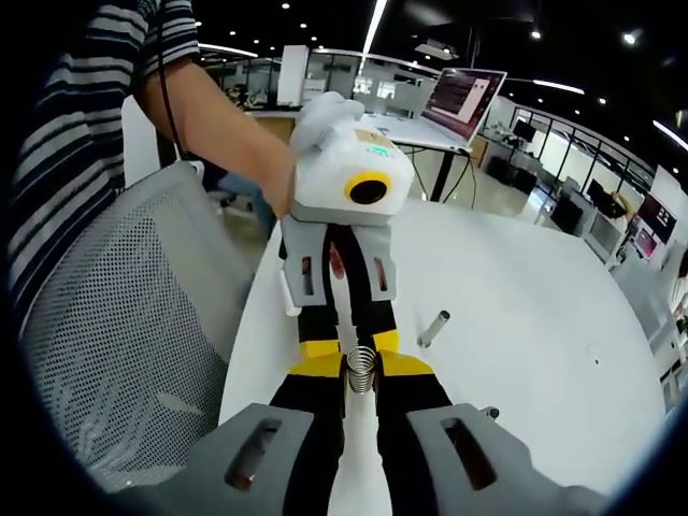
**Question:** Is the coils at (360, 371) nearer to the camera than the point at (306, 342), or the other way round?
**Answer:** The coils at (360, 371).

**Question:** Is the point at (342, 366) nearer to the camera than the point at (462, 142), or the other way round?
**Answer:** The point at (342, 366).

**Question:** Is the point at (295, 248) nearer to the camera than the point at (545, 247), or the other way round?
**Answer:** The point at (295, 248).

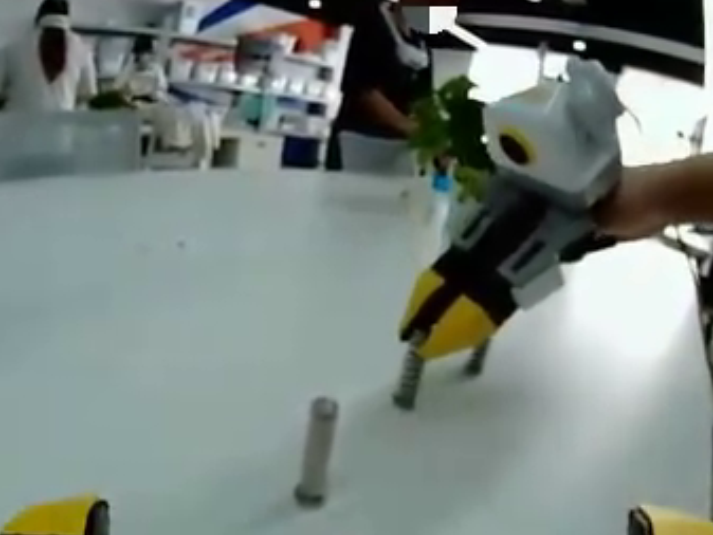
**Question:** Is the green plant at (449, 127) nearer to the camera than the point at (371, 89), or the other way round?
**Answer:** The green plant at (449, 127).

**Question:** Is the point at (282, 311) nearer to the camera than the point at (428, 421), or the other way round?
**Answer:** The point at (428, 421).

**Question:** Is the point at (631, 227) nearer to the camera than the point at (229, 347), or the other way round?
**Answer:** The point at (631, 227).

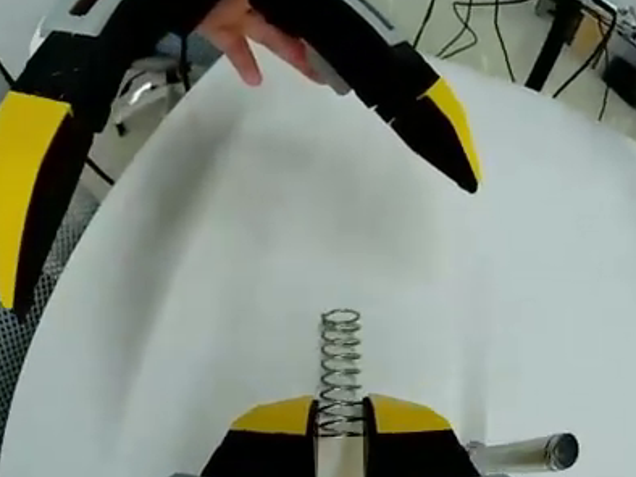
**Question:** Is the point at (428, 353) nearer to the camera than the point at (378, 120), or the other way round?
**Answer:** The point at (428, 353).

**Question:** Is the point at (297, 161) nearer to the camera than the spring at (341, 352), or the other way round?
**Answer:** The spring at (341, 352).

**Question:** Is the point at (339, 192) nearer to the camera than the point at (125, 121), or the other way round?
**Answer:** The point at (339, 192).

